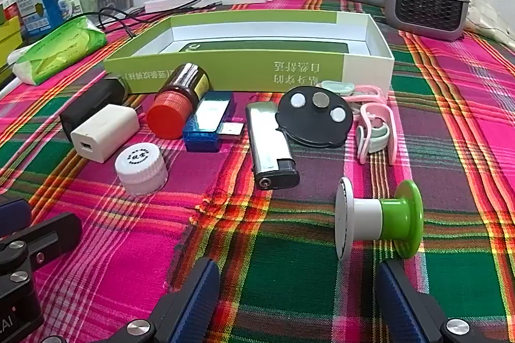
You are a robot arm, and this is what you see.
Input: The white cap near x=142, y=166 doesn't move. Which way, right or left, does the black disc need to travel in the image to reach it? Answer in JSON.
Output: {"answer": "left"}
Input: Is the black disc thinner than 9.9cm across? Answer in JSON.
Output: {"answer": true}
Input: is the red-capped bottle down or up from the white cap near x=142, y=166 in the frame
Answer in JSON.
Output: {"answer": "up"}
